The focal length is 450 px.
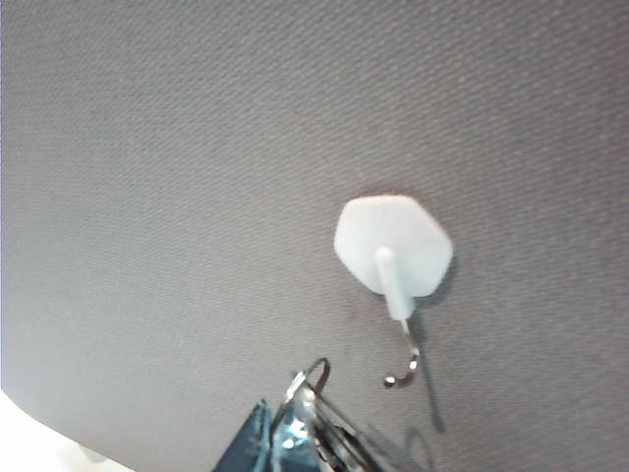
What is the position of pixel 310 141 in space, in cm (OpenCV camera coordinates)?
(-0.2, -2.3, 11.1)

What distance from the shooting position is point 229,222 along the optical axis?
0.141m

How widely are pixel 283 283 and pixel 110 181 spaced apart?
7.2 cm

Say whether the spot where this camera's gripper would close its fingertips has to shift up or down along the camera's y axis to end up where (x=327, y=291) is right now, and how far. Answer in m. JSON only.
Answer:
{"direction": "up", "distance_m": 0.020}

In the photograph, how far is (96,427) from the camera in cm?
33.1

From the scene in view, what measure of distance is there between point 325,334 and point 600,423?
80 millimetres

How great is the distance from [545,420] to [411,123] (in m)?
0.091

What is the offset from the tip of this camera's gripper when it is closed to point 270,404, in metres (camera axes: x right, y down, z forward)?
(-0.012, 0.036, 0.096)

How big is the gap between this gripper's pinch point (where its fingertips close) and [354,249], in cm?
4.4

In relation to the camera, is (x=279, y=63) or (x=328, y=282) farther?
(x=328, y=282)

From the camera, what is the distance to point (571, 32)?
75 mm

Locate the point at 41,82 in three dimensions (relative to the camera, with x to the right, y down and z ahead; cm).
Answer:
(-9.1, -5.0, 14.6)

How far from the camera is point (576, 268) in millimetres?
97

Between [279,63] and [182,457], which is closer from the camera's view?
[279,63]

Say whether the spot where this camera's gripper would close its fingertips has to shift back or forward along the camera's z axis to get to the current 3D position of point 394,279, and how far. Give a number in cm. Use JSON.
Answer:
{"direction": "forward", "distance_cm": 2.0}

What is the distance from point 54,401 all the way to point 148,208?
276 millimetres

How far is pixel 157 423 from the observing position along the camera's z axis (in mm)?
266

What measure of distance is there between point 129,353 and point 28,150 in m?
0.111

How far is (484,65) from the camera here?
0.084 m

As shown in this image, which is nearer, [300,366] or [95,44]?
[95,44]

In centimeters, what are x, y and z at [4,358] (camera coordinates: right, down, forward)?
(-24.5, 9.6, 34.6)

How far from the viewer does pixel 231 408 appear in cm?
21.2

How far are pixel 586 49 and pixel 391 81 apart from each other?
0.114ft

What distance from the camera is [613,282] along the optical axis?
9.5cm

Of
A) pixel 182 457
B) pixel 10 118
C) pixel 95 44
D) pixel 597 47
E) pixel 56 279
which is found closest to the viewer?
pixel 597 47

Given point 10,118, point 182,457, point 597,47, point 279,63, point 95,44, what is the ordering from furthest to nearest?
point 182,457, point 10,118, point 95,44, point 279,63, point 597,47

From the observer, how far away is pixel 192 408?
0.233 m
